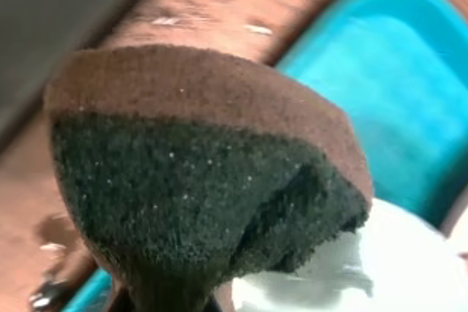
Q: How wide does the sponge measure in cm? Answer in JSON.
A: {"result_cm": 4.9}
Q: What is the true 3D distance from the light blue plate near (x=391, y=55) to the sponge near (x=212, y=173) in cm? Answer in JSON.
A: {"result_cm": 22.2}
